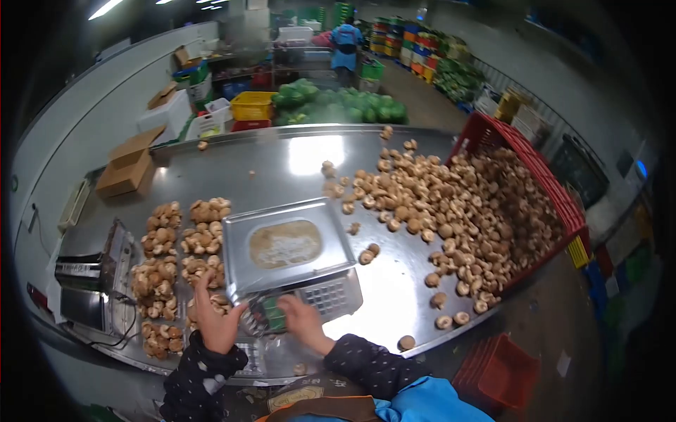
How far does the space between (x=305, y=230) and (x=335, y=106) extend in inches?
76.03

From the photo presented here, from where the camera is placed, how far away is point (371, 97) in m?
2.07

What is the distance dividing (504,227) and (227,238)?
91.0cm

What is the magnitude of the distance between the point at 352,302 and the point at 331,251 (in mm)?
156

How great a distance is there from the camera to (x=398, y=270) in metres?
0.67

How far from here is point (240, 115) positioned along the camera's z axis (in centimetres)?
242.5

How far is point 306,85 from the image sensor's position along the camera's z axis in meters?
2.21

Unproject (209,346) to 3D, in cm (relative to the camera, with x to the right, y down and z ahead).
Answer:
(-20.3, 21.8, 23.9)

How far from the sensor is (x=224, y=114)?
2316 millimetres

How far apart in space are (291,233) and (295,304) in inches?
10.49

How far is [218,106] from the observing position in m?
2.37

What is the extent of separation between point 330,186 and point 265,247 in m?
0.38

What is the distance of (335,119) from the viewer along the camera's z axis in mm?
1998

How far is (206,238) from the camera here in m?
0.62

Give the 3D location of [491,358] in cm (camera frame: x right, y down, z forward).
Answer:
(97.2, 97.9, 86.3)

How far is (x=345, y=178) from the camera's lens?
0.89 meters

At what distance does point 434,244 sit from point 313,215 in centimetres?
45.0

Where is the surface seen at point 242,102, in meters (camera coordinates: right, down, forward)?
(-1.295, -1.379, 2.433)
